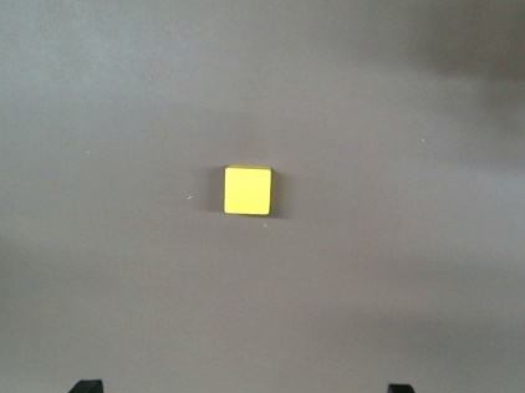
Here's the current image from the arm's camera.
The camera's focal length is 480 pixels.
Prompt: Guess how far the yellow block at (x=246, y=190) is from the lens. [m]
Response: It's roughly 0.526 m from the lens.

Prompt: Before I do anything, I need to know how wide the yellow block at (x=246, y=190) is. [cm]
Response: I'd estimate 4.9 cm.

